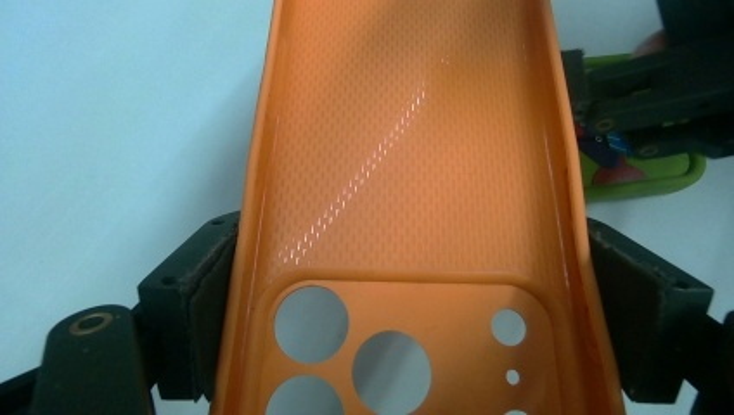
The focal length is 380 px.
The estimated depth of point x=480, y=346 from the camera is 72 millimetres.
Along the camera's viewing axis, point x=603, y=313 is 68 millimetres out.
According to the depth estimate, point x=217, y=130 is 186 millimetres from the camera.
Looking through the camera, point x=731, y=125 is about 114 millimetres away.
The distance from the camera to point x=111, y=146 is 182 millimetres.
